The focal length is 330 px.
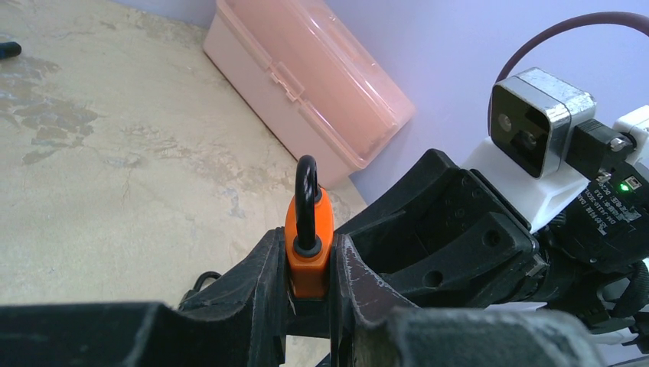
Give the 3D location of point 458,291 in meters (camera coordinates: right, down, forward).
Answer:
(0.066, 0.054, 0.167)

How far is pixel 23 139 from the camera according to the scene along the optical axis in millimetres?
361

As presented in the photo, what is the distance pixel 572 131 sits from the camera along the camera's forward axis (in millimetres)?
146

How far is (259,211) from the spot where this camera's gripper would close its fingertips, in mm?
406

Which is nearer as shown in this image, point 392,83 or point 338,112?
point 338,112

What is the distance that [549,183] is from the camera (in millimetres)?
162

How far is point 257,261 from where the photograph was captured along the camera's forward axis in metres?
0.104

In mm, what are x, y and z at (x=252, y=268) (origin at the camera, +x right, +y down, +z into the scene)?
(-23, 24, 97)

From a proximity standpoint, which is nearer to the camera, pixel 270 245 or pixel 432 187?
pixel 270 245

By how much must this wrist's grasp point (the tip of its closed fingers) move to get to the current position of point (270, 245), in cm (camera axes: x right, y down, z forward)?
(-1.3, -0.3, -3.0)

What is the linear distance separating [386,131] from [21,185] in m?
0.499

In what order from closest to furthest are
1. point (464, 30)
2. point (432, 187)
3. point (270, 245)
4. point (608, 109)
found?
1. point (270, 245)
2. point (432, 187)
3. point (608, 109)
4. point (464, 30)

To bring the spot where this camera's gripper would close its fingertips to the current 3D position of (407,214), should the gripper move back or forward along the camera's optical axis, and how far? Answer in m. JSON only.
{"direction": "forward", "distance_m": 0.043}

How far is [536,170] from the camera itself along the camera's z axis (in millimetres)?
161

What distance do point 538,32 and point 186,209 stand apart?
2.217ft

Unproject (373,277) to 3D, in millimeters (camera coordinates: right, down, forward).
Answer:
(12, 25, 91)

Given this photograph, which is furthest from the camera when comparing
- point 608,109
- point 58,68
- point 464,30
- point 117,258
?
point 464,30

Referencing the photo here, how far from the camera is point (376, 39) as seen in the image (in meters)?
0.767

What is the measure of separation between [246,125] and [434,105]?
1.317 feet

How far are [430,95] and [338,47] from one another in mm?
244

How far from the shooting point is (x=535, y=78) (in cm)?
15.9

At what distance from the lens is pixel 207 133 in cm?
55.9

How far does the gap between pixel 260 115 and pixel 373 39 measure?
1.085 ft

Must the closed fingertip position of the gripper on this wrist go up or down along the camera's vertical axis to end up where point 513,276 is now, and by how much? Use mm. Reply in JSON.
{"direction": "down", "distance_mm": 21}

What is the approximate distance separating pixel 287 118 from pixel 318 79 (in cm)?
9.9

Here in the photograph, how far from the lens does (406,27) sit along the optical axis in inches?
28.58
